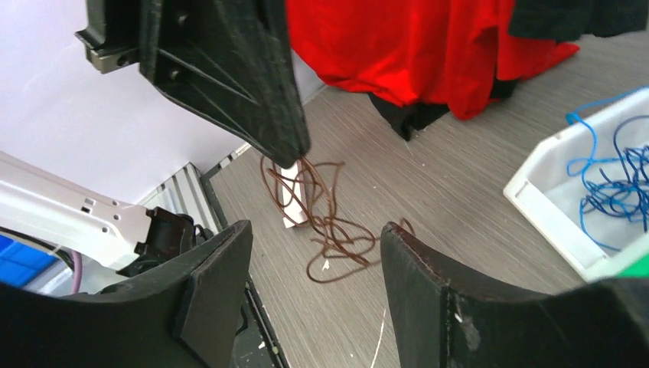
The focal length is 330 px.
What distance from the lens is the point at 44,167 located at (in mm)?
580

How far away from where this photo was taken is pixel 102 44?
0.139 metres

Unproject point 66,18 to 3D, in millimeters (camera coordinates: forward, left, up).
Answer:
(483, 374, 250)

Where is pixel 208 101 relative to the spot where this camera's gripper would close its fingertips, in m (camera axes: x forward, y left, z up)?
(0.017, 0.053, 0.062)

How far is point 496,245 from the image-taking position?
356 millimetres

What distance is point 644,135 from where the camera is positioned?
0.330 m

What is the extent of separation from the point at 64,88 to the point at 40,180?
30.6 cm

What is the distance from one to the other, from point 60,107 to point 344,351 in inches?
22.93

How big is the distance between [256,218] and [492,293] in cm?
48.9

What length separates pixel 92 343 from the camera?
0.167 feet

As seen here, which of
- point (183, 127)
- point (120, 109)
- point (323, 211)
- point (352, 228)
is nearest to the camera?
point (352, 228)

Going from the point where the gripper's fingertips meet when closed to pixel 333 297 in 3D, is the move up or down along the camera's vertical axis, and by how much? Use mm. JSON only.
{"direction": "down", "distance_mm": 115}

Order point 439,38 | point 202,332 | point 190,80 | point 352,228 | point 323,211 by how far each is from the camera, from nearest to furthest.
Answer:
point 202,332
point 190,80
point 439,38
point 352,228
point 323,211

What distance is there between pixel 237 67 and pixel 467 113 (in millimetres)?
383

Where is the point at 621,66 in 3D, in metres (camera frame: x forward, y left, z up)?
(0.413, -0.378, 0.153)

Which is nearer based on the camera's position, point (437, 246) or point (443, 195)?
point (437, 246)

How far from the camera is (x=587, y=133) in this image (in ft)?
1.006

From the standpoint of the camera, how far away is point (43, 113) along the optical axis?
1.753ft

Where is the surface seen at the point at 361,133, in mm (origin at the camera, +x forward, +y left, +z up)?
(542, -67, 89)

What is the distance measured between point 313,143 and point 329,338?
0.322 meters

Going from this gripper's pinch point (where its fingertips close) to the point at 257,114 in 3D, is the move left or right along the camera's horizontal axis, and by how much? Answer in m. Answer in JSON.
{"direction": "left", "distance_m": 0.027}

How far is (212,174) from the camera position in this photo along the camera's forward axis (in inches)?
26.79

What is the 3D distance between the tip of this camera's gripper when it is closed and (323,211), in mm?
335

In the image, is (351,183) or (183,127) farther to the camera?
(183,127)

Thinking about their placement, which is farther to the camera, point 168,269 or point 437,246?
point 437,246

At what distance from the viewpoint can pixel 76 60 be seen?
51.7 centimetres

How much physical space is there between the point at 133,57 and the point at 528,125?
1.460 feet
